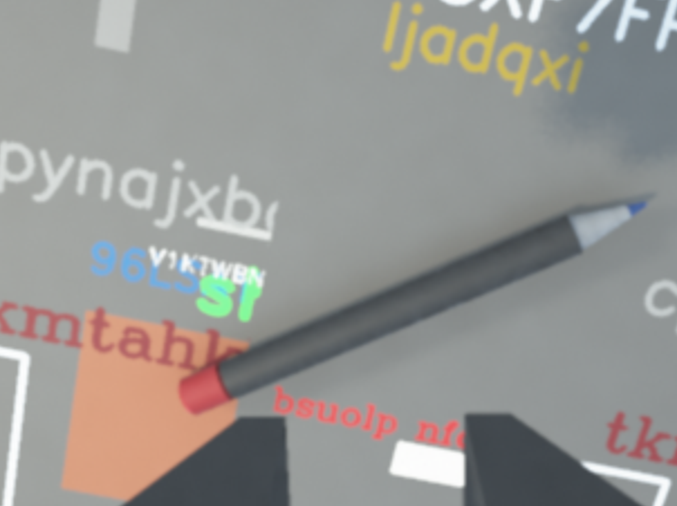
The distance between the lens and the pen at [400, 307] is 20.9 centimeters.
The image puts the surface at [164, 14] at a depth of 20.0 centimeters.
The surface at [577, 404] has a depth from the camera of 22.5 centimeters.
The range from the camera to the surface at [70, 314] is 22.0 centimeters.
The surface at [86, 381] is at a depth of 22.5 centimeters.
